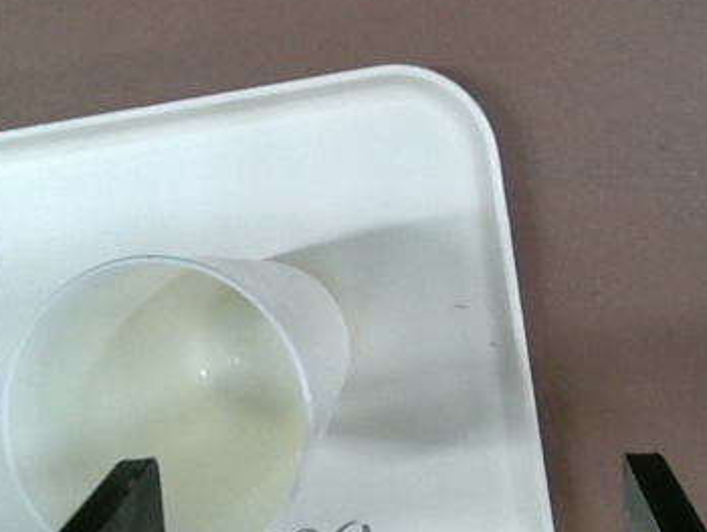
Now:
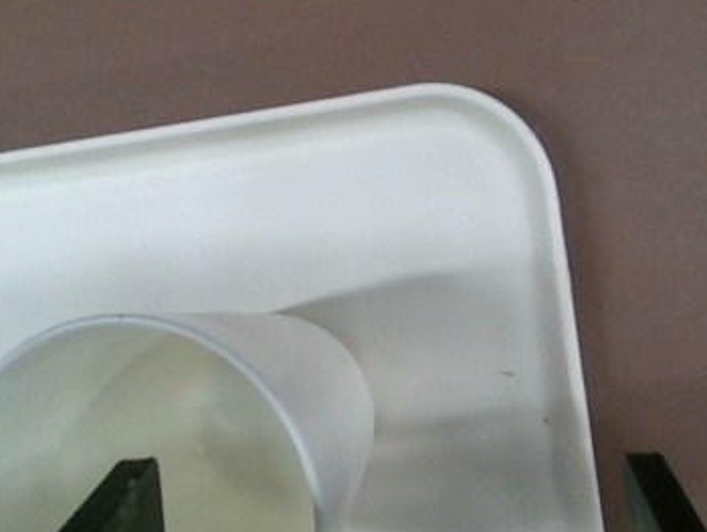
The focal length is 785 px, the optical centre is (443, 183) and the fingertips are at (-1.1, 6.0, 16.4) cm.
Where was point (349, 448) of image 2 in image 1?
[329, 370]
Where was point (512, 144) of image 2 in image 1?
[461, 115]
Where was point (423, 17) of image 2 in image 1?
[385, 7]
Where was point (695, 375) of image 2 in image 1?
[615, 306]
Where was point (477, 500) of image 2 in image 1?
[436, 410]
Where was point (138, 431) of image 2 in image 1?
[152, 360]
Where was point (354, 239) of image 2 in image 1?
[330, 196]
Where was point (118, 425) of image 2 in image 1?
[137, 354]
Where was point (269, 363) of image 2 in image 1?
[266, 293]
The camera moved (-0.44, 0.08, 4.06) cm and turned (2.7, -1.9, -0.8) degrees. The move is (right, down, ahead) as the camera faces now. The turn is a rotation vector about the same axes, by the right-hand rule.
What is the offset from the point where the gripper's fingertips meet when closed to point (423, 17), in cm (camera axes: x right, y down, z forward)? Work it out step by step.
Match in image 1: (385, 7)
Lens distortion: small
Without the rotation = (385, 7) rotated by (-2.7, 1.9, 0.8) degrees = (414, 45)
Disparity in y = 45 − 17 = 28 px
Pixels from centre = 45 − 183 = -138 px
Depth = (focal length × move down − pixels from centre × move ahead) / disparity = (785 × 0.08 − (-138) × 4.06) / 28 = (62.8 − (-560.28)) / 28 = 623.08 / 28 = 22.3 cm
Right of the camera = (x − centre x) × depth / focal length = (423 − 443) × 22.3 / 785 = -0.6 cm
Down from the camera = (y − centre y) × depth / focal length = (17 − 183) × 22.3 / 785 = -4.7 cm
From the fingertips = (right, down, depth) − fingertips = (-0.6, -4.7, 22.3) − (-1.1, 6.0, 16.4) = (0.5, -10.7, 5.9) cm
Would closing now pinch that exact spot? no
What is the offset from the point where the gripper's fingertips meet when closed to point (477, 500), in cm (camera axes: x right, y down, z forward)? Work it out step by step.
Match in image 1: (436, 410)
Lens distortion: small
Without the rotation = (436, 410) rotated by (-2.7, 1.9, 0.8) degrees = (459, 451)
Disparity in y = 451 − 500 = -49 px
Pixels from centre = 451 − 183 = 268 px
Depth = (focal length × move down − pixels from centre × move ahead) / disparity = (785 × 0.08 − 268 × 4.06) / (-49) = (62.8 − 1088.08) / (-49) = -1025.28 / (-49) = 20.9 cm
Right of the camera = (x − centre x) × depth / focal length = (477 − 443) × 20.9 / 785 = 0.9 cm
Down from the camera = (y − centre y) × depth / focal length = (500 − 183) × 20.9 / 785 = 8.4 cm
From the fingertips = (right, down, depth) − fingertips = (0.9, 8.4, 20.9) − (-1.1, 6.0, 16.4) = (2.0, 2.4, 4.5) cm
Would closing now pinch that exact spot? no
